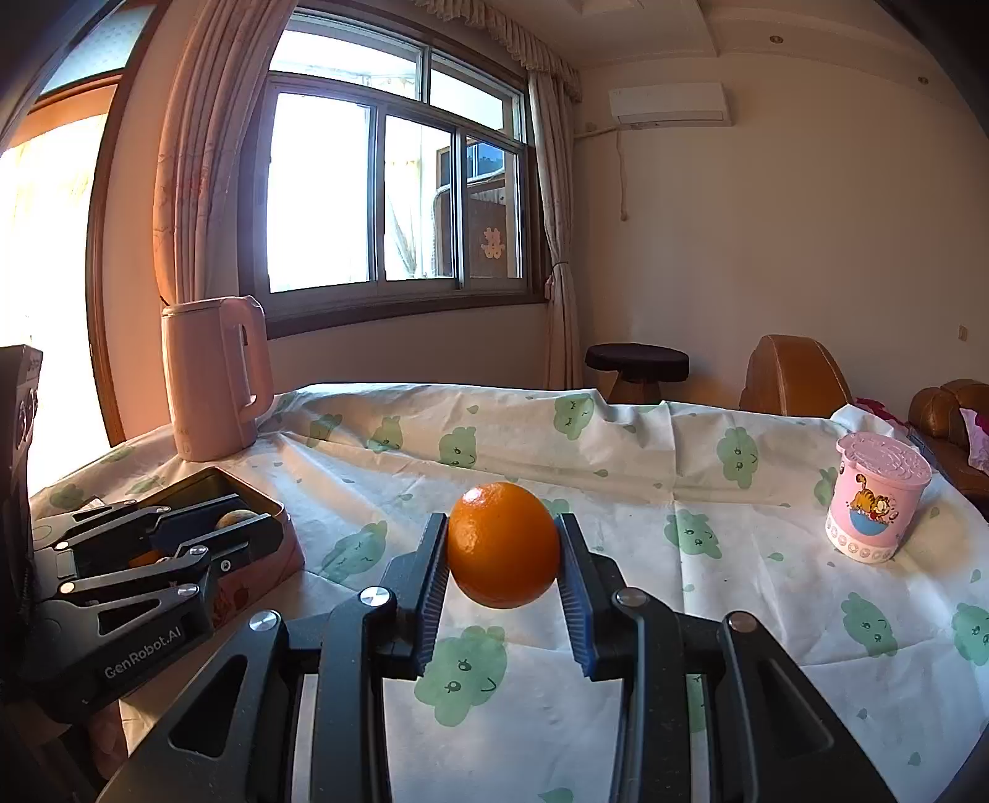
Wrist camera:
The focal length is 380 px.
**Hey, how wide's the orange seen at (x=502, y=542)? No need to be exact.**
Probably around 3 centimetres.

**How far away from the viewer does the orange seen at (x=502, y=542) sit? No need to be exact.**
Around 10 centimetres.

